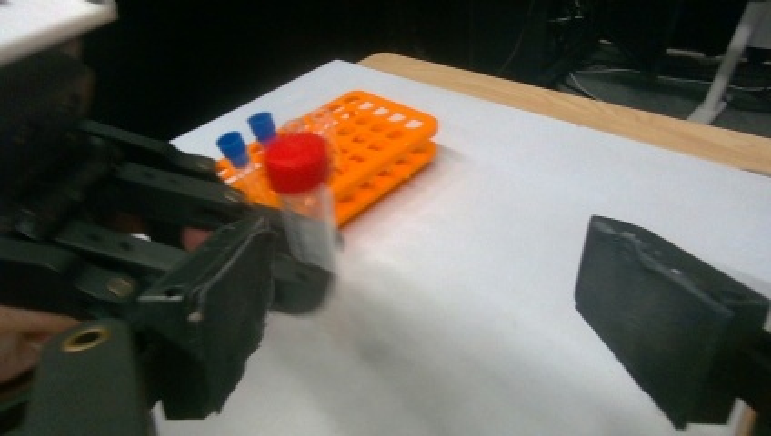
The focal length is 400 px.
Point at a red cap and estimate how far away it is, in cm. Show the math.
Pixel: (295, 153)
Endpoints: (266, 166), (328, 159)
Span in the image = sqrt((328 - 266)^2 + (166 - 159)^2) = 62 px
True span ≈ 1.8 cm
Depth = focal length * true span / span in the image = 400 * 1.8 / 62 = 11.6 cm
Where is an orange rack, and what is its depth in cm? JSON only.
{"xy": [380, 133], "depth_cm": 35.7}
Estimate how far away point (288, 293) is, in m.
0.140
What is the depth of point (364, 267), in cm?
30.5
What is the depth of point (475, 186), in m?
0.358
